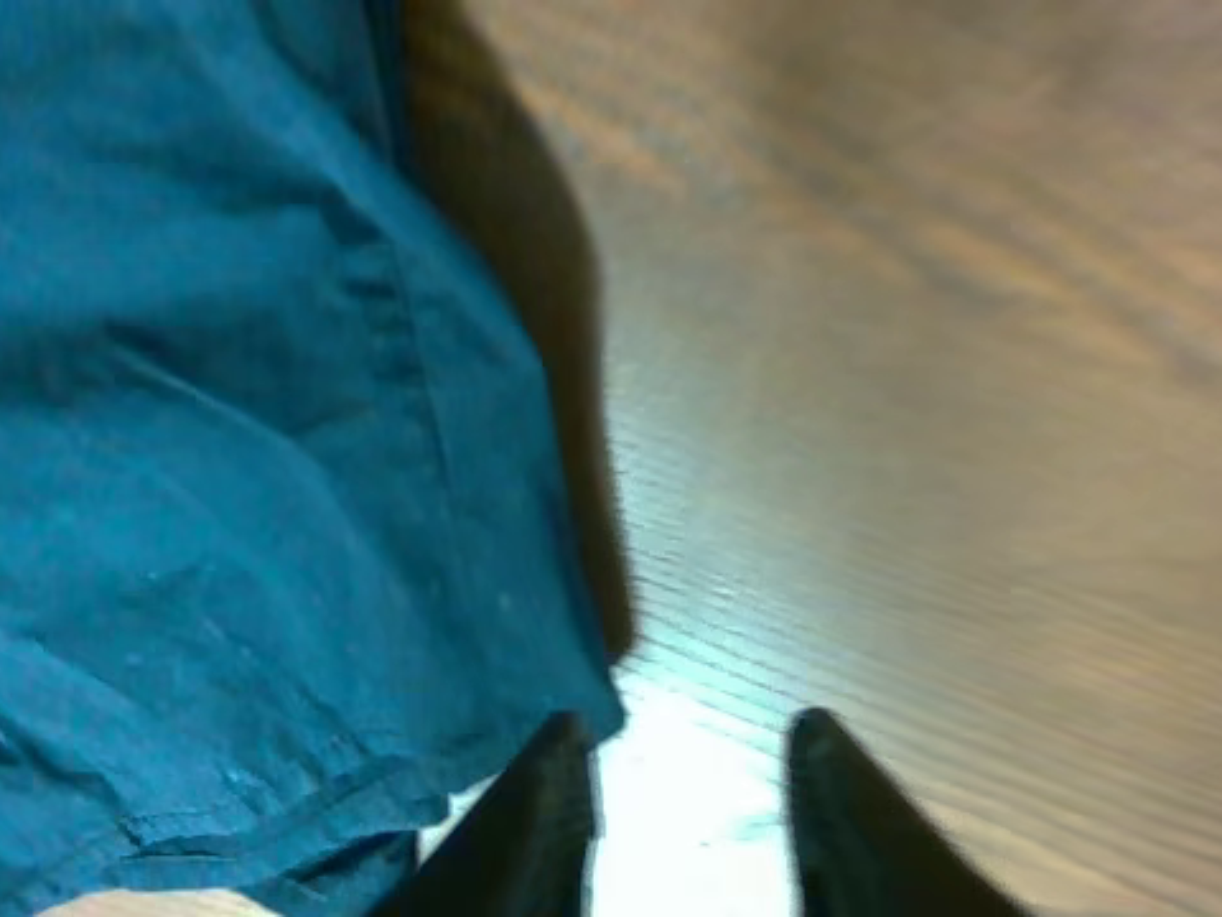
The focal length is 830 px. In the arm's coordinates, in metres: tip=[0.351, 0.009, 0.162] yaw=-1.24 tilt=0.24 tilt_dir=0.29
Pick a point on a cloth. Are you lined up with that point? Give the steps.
Cloth: pixel (235, 632)
Spot straight below the gripper: (683, 446)
Gap right in the picture ≈ -0.144 m
Gap up in the picture ≈ -0.059 m
Picture right, in the arm's axes = (cos(yaw), sin(yaw)) = (cos(-1.24), sin(-1.24)) = (0.325, -0.946)
Picture up, in the arm's axes = (-sin(yaw), cos(yaw)) = (0.946, 0.325)
Move = gap right · picture right + gap up · picture up = -0.144 · (0.325, -0.946) + (-0.059) · (0.946, 0.325) = (-0.103, 0.117) m
Target = tip + move = (0.351, 0.009) + (-0.103, 0.117) = (0.248, 0.126) m
Distance to move = √((-0.103)² + 0.117²) = 0.156 m
Lined up (within 0.02 m)? 0.156 ≥ 0.02, so no
